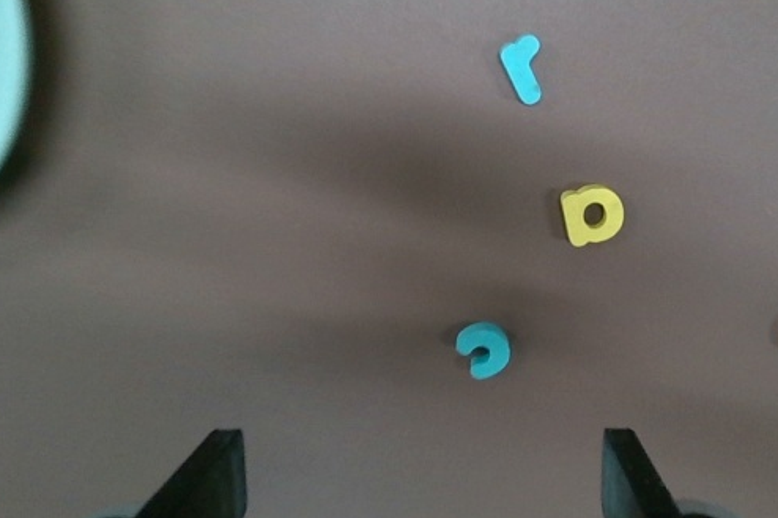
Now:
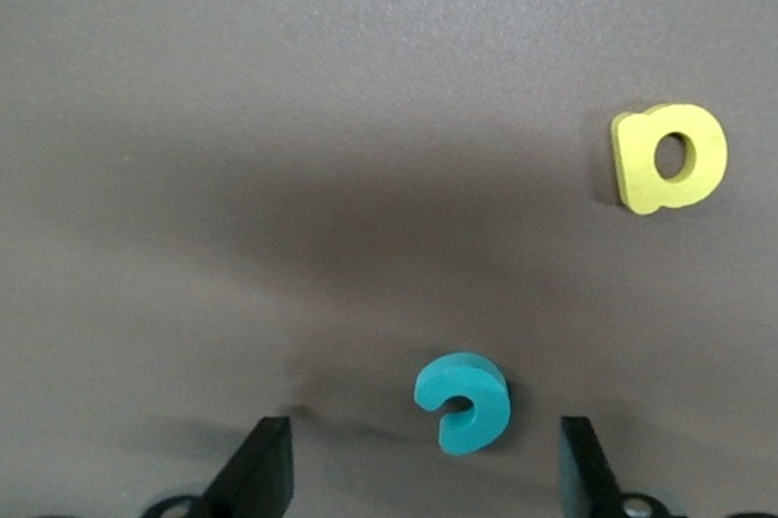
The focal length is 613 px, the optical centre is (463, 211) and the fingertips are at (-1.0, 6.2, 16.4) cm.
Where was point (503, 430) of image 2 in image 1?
[506, 363]
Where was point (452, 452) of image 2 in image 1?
[478, 377]
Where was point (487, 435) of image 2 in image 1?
[497, 367]
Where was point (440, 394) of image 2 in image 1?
[470, 346]
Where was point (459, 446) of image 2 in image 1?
[481, 374]
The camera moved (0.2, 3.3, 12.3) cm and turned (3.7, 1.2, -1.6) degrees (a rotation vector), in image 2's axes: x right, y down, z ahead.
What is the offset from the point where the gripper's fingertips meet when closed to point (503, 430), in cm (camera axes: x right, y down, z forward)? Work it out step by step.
Same point in image 1: (506, 363)
Lens distortion: small, but the point shifts too little to triangulate reliably
Depth by eye ≈ 15.6 cm
Right of the camera = (x - centre x) × depth / focal length = (503 - 463) × 15.6 / 613 = 1.0 cm
Down from the camera = (y - centre y) × depth / focal length = (430 - 211) × 15.6 / 613 = 5.6 cm
From the fingertips = (right, down, depth) - fingertips = (1.0, 5.6, 15.6) - (-1.0, 6.2, 16.4) = (2.0, -0.6, -0.8) cm
Is that point where the fingertips would close? maybe
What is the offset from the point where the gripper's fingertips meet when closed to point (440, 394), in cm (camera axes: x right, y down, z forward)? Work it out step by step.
Same point in image 1: (470, 346)
Lens distortion: small, but the point shifts too little to triangulate reliably
Depth by eye ≈ 15.2 cm
Right of the camera = (x - centre x) × depth / focal length = (440 - 463) × 15.2 / 613 = -0.6 cm
Down from the camera = (y - centre y) × depth / focal length = (394 - 211) × 15.2 / 613 = 4.5 cm
From the fingertips = (right, down, depth) - fingertips = (-0.6, 4.5, 15.2) - (-1.0, 6.2, 16.4) = (0.4, -1.7, -1.2) cm
Is that point where the fingertips would close? maybe
